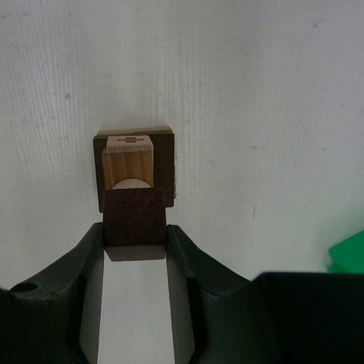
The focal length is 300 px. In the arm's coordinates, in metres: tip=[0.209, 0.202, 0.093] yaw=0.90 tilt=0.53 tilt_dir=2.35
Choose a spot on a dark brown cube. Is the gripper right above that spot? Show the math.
Dark brown cube: at (134, 215)
Going straight down, the gripper lands at: (138, 222)
Gap right in the picture: about -0.002 m
Gap up in the picture: about 0.007 m
Picture right, in the arm's axes = (cos(yaw), sin(yaw)) = (cos(0.90), sin(0.90)) = (0.622, 0.783)
Picture up, in the arm's axes = (-sin(yaw), cos(yaw)) = (-0.783, 0.622)
Move = gap right * picture right + gap up * picture up = -0.002 * (0.622, 0.783) + 0.007 * (-0.783, 0.622) = (-0.007, 0.003) m
New position = tip + move = (0.209, 0.202) + (-0.007, 0.003) = (0.202, 0.205) m
Length of the move = sqrt((-0.007)^2 + 0.003^2) = 0.008 m
Lined up (within 0.02 m)? 0.008 < 0.02, so yes
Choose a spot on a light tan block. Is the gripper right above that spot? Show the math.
Light tan block: at (128, 158)
Going straight down, the gripper lands at: (138, 222)
Gap right in the picture: about -0.004 m
Gap up in the picture: about 0.024 m
Picture right, in the arm's axes = (cos(yaw), sin(yaw)) = (cos(0.90), sin(0.90)) = (0.622, 0.783)
Picture up, in the arm's axes = (-sin(yaw), cos(yaw)) = (-0.783, 0.622)
Move = gap right * picture right + gap up * picture up = -0.004 * (0.622, 0.783) + 0.024 * (-0.783, 0.622) = (-0.021, 0.012) m
New position = tip + move = (0.209, 0.202) + (-0.021, 0.012) = (0.188, 0.214) m
Length of the move = sqrt((-0.021)^2 + 0.012^2) = 0.024 m
Lined up (within 0.02 m)? 0.024 >= 0.02, so no
